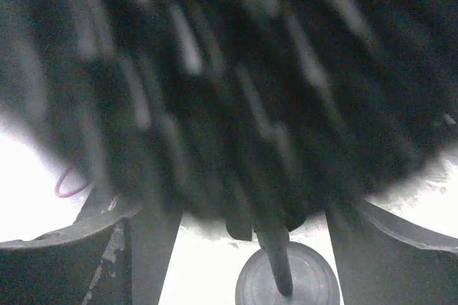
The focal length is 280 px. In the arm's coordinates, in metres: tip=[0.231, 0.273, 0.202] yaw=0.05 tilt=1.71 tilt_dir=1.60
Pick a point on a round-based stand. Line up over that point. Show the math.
Round-based stand: pixel (315, 291)
Spot straight below the gripper: below the picture
Offset right in the picture ≈ 0.033 m
Offset up in the picture ≈ 0.018 m
Picture right, in the arm's axes = (cos(yaw), sin(yaw)) = (cos(0.05), sin(0.05)) = (0.999, 0.050)
Picture up, in the arm's axes = (-sin(yaw), cos(yaw)) = (-0.050, 0.999)
Move = offset right · picture right + offset up · picture up = 0.033 · (0.999, 0.050) + 0.018 · (-0.050, 0.999) = (0.032, 0.020) m
Goal = tip + move = (0.231, 0.273) + (0.032, 0.020) = (0.263, 0.293) m
Length of the move = √(0.032² + 0.020²) = 0.038 m
Lined up before the move (within 0.02 m)? 0.038 ≥ 0.02, so no
